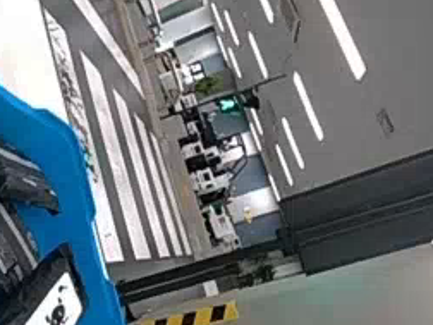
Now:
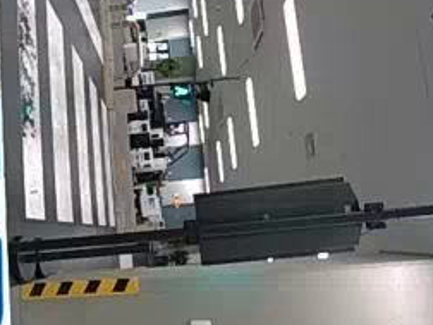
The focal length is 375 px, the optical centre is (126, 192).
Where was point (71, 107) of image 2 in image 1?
[124, 146]
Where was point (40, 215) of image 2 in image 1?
[118, 257]
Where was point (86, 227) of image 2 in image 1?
[165, 261]
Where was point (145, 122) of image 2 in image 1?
[197, 144]
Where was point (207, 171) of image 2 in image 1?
[272, 177]
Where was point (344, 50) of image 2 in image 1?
[399, 13]
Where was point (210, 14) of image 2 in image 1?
[237, 24]
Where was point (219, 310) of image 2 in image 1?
[332, 322]
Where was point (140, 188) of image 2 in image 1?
[207, 210]
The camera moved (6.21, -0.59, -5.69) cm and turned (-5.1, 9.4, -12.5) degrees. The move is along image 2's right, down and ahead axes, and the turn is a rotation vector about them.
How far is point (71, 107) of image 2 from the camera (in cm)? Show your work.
Match in image 1: (124, 146)
Lens distortion: small
With the camera's turn undone = (124, 146) rotated by (5.1, -9.4, 12.5) degrees = (76, 105)
Parallax in x = 76 - 71 = 5 px, too small to triangulate
Depth ~ 421.2 cm
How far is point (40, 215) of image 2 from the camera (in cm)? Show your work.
Match in image 1: (118, 257)
Lens distortion: small
With the camera's turn undone = (118, 257) rotated by (5.1, -9.4, 12.5) degrees = (46, 214)
Parallax in x = 46 - 40 = 6 px, too small to triangulate
Depth ~ 302.5 cm
